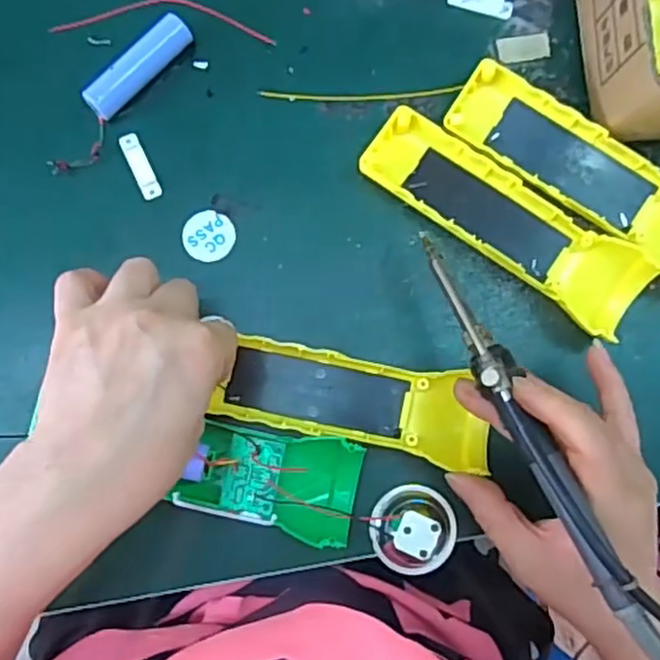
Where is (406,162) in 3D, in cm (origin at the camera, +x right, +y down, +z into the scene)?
(4.2, -9.2, 38.5)

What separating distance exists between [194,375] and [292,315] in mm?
112

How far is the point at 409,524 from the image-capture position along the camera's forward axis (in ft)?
1.126

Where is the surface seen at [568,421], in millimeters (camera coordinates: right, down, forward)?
(100, 38, 294)

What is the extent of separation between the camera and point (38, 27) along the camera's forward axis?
1.277 ft

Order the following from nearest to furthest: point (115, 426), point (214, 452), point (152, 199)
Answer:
1. point (115, 426)
2. point (214, 452)
3. point (152, 199)

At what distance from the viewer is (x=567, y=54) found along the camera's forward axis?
0.405 metres

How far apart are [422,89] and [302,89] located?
69 millimetres

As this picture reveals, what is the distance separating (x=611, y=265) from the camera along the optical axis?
37.4 centimetres

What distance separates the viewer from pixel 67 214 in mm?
381

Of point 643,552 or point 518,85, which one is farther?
point 518,85

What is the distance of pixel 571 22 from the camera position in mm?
406

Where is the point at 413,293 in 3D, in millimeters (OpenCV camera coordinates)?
(45, -20, 384)

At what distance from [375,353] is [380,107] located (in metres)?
0.138

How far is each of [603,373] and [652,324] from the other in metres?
0.070

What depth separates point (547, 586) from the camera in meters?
0.324

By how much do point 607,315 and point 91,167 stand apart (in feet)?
0.956

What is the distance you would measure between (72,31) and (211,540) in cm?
28.8

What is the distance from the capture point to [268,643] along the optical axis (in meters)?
0.274

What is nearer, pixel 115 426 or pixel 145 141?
pixel 115 426

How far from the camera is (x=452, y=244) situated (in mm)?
387

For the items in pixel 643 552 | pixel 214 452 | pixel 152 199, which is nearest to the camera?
pixel 643 552

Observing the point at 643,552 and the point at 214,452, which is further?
the point at 214,452
